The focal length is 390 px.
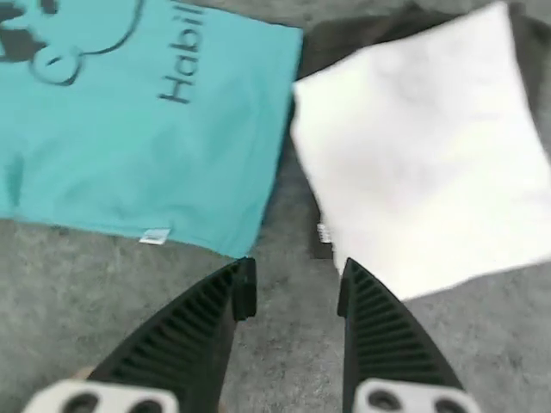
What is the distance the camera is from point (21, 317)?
0.831 ft

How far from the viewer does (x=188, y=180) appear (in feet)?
0.847

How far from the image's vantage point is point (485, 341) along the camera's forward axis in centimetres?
30.4

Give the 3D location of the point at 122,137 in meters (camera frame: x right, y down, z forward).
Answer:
(-0.095, -0.042, 0.249)

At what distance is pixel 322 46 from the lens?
0.265 meters

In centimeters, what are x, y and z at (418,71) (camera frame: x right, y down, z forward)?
(9.2, -8.2, 24.5)

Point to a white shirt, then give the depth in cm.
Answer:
(422, 164), 25.3 cm

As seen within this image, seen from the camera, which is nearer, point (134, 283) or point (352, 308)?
point (352, 308)

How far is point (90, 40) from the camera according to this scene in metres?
0.245

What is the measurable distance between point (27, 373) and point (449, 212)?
0.973ft

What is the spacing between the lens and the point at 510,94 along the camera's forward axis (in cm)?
26.6

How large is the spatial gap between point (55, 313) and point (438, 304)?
0.887ft

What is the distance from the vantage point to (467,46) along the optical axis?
24.8 cm

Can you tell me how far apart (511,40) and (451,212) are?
128 millimetres

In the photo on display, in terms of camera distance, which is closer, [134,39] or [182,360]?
[182,360]

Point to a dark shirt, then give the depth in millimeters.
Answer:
(344, 44), 265 millimeters

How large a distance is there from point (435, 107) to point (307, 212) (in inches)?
4.23

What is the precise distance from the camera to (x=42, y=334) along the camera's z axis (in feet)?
0.839
